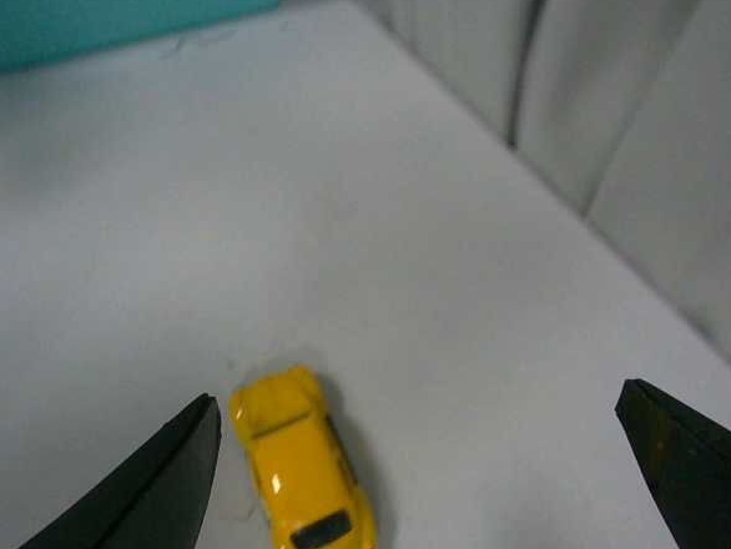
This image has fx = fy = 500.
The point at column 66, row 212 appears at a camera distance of 37 centimeters.
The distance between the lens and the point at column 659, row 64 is 26 centimeters.
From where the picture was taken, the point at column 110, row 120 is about 44 centimeters away.
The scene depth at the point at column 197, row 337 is 30 centimeters.
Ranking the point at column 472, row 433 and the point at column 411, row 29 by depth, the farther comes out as the point at column 411, row 29.
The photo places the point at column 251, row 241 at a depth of 35 centimeters.
